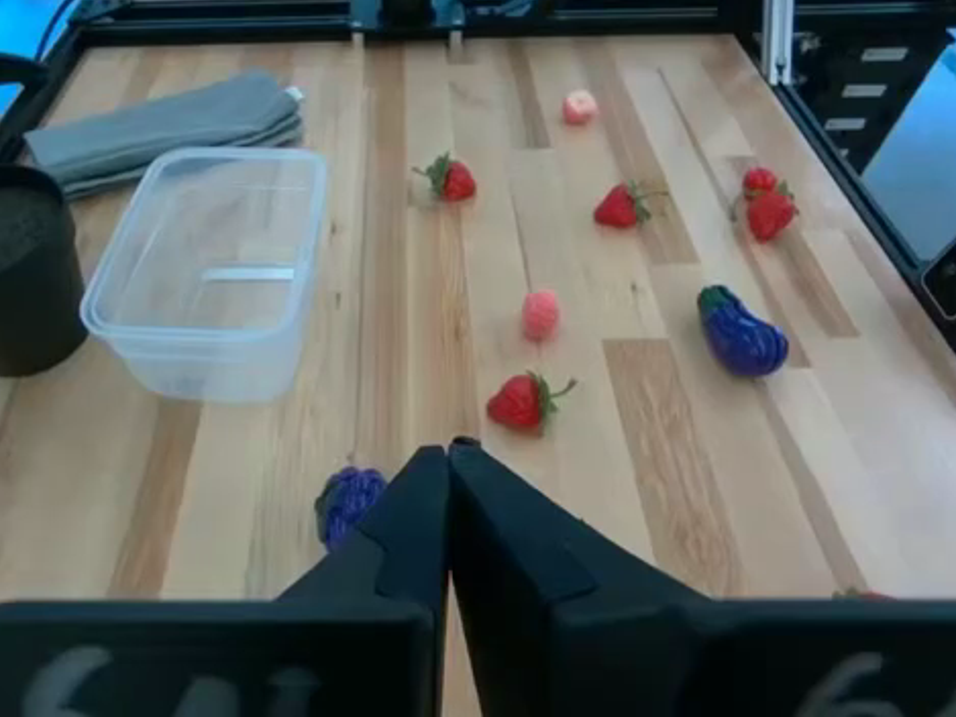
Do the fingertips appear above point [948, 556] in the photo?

Yep.

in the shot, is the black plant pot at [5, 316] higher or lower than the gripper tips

Higher.

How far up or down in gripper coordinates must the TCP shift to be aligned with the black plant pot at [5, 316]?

0.055 metres down.

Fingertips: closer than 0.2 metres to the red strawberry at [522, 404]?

Nope.

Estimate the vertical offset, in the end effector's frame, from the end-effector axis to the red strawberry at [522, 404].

0.104 metres down.

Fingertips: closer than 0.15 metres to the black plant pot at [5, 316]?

Nope.

